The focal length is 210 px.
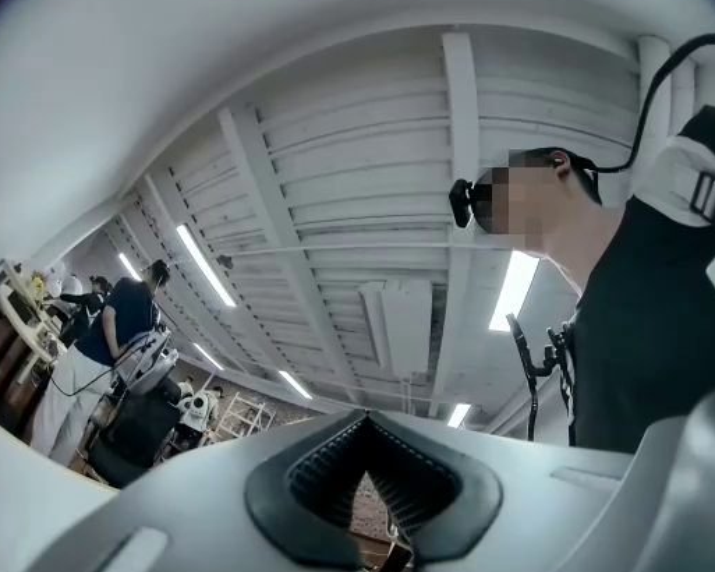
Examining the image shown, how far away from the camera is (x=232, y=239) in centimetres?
268.0

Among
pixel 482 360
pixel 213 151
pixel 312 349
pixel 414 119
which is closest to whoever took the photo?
pixel 414 119

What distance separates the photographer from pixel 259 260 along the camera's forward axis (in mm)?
2782

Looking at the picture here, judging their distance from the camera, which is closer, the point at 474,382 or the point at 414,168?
the point at 414,168

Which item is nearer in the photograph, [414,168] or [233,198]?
[414,168]

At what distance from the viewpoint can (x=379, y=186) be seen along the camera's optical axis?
1754 millimetres

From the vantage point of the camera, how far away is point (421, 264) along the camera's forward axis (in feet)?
6.854

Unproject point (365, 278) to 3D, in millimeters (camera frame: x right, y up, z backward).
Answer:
(95, 90, -2421)

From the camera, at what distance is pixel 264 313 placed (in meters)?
3.625

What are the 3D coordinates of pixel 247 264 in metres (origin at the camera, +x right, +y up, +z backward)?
(-1.607, 0.339, -2.914)

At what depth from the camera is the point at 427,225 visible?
1.834m

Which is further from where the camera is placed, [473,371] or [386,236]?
[473,371]

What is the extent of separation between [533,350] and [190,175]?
16.540 feet

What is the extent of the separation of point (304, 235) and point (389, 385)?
325.9 centimetres

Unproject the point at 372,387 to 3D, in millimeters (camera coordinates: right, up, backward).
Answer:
(320, -2138, -4130)

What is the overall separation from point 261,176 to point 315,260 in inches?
42.40

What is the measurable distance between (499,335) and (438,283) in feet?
3.689

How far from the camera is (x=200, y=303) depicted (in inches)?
162.22

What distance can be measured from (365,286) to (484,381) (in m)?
2.639

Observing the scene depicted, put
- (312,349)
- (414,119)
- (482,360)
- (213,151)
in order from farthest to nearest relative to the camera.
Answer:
(312,349) → (482,360) → (213,151) → (414,119)

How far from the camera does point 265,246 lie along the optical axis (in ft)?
8.471

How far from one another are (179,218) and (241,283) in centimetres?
139.2

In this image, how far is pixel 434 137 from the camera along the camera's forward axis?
1.387m
